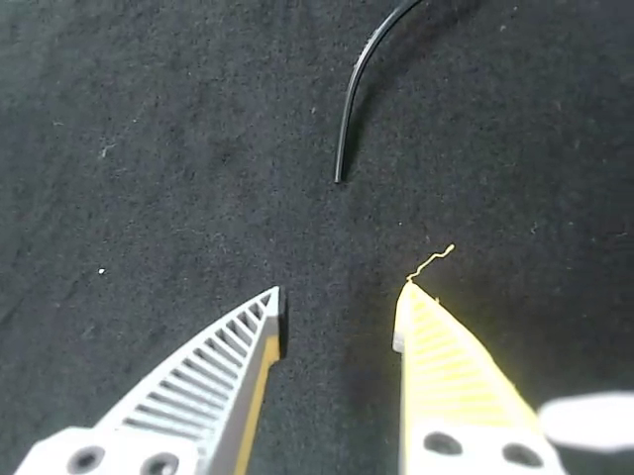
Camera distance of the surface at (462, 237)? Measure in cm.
14.9 cm
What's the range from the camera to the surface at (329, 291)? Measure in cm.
15.7 cm
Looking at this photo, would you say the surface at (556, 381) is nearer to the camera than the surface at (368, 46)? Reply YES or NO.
YES
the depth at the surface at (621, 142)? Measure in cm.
14.3 cm
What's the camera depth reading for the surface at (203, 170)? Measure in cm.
18.2 cm
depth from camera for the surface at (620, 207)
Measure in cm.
13.9 cm
